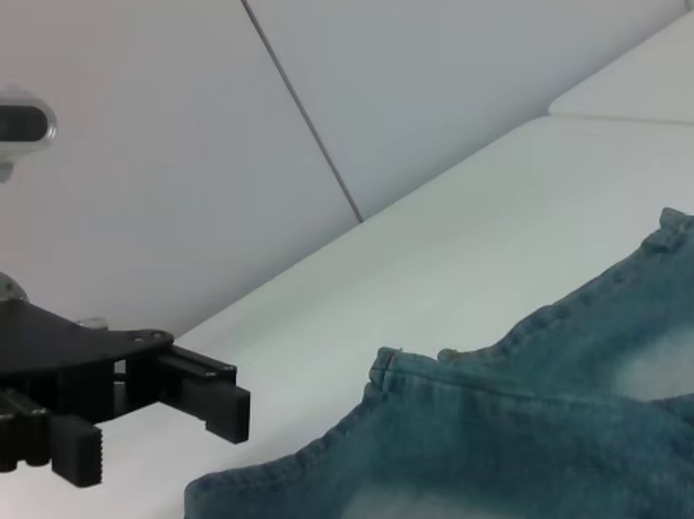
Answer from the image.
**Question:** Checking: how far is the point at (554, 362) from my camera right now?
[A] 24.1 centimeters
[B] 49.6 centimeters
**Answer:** B

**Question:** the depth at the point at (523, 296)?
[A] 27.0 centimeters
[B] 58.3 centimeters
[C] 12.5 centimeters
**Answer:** B

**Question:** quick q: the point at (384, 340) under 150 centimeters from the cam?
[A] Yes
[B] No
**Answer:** A

